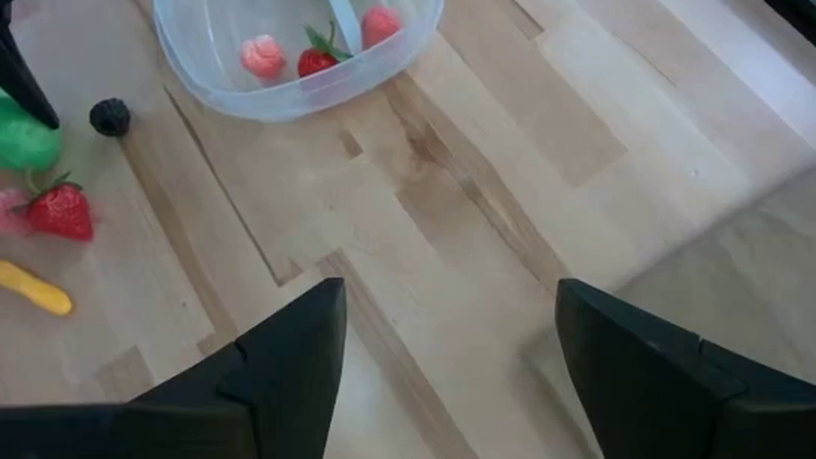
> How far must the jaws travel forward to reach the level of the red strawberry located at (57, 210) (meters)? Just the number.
0.17
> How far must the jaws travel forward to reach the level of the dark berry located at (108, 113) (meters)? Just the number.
0.22
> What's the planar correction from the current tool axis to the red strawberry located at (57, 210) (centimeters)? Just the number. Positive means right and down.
(-22, 4)
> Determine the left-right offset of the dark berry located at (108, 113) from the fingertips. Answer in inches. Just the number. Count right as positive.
-8
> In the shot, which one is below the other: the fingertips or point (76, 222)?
the fingertips
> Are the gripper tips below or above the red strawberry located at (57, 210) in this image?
below
